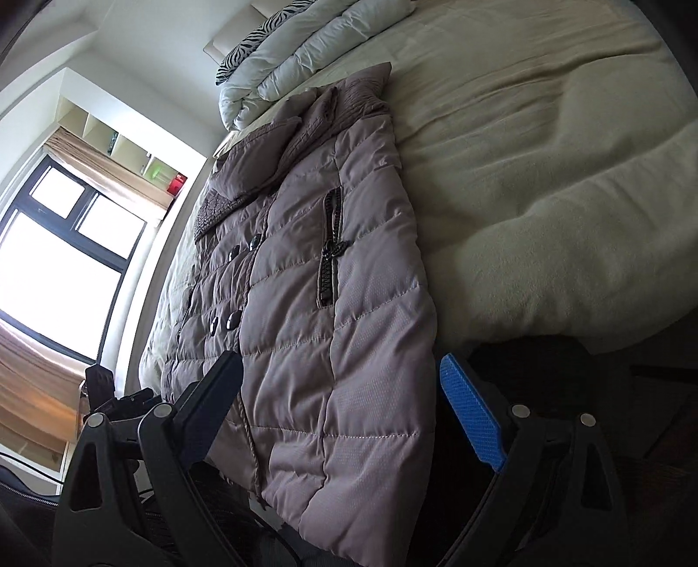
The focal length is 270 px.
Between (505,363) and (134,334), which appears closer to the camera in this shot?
(505,363)

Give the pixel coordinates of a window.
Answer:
[57,262]

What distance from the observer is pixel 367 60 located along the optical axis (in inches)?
21.09

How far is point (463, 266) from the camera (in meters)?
0.172

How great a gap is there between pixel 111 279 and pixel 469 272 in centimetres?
273.7

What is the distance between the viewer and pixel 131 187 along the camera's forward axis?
1885 millimetres

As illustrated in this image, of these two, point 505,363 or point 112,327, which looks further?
point 112,327

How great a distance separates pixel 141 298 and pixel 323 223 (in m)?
1.632

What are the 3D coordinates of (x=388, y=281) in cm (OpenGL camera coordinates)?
(3.3, -0.1, -18.4)

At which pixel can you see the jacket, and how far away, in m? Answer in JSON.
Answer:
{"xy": [297, 284], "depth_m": 0.256}

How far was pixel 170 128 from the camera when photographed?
1632 mm

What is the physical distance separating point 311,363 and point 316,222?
0.152 meters

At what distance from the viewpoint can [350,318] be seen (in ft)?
0.643

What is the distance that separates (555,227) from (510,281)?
2.00 inches

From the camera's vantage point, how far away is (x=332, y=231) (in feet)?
0.860

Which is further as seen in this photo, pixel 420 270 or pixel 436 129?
pixel 436 129

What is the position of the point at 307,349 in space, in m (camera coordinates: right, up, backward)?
(-0.027, -0.055, -0.211)

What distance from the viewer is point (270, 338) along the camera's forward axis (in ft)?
0.810

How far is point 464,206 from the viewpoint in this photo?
20.2cm

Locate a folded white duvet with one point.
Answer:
(314,44)
